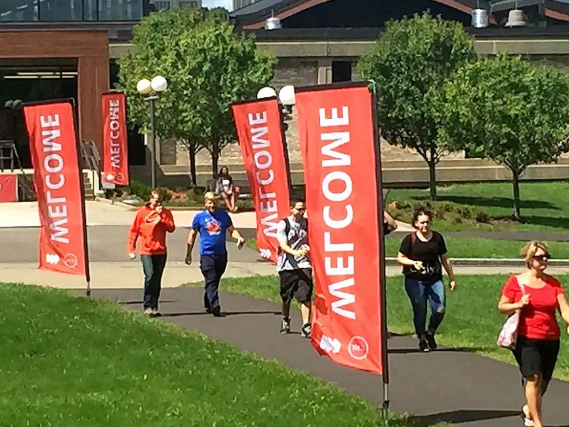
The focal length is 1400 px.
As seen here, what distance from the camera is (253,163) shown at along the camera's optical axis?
70.5 feet

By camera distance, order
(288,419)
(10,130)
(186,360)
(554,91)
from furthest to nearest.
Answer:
(10,130) > (554,91) > (186,360) > (288,419)

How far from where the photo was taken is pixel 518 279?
11.0m

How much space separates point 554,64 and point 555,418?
42.8 m

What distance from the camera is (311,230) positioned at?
11597mm

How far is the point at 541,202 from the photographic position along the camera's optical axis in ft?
149

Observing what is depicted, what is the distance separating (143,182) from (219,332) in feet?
103

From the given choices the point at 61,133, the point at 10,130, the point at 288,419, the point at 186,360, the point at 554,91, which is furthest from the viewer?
the point at 10,130

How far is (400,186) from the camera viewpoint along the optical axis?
50.0 m

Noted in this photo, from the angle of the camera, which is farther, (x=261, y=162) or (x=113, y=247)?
(x=113, y=247)

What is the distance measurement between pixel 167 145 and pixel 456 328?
3237 centimetres

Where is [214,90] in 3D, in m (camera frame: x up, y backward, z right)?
(3.69, -42.02, -2.11)

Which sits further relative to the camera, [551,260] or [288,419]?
[551,260]

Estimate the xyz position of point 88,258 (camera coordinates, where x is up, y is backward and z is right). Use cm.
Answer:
(-72, -2253, -314)

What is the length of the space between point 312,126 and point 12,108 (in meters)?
39.8

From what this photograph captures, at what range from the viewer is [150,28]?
46840mm

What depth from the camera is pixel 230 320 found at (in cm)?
1827

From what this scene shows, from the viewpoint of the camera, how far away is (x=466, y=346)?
1644 centimetres

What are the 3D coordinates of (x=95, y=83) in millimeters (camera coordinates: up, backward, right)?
(4395, -47242, -6385)

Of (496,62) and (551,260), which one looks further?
(496,62)

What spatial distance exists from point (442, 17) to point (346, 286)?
5110 centimetres

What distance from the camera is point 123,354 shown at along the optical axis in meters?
14.4

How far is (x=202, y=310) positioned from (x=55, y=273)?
597 centimetres
